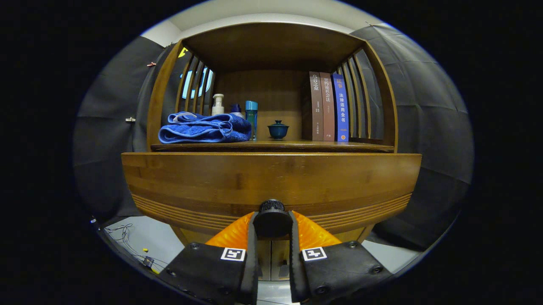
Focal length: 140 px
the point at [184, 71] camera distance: 263 millimeters
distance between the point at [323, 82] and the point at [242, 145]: 363 millimeters
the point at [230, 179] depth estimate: 148 millimeters
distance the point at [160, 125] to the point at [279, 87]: 477 millimeters
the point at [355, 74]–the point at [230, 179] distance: 508 millimeters
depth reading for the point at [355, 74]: 323 millimeters
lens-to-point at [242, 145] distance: 209 millimeters
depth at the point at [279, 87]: 515 millimeters
